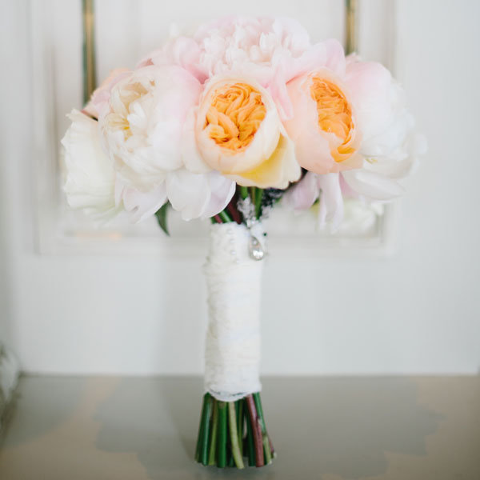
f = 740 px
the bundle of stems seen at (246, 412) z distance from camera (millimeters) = 627
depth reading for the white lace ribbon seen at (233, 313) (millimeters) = 611
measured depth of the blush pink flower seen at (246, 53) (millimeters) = 543
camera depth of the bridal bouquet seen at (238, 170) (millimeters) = 520
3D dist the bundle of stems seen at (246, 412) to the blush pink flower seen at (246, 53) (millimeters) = 294
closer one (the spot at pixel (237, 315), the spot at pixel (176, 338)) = spot at pixel (237, 315)
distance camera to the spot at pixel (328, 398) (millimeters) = 752
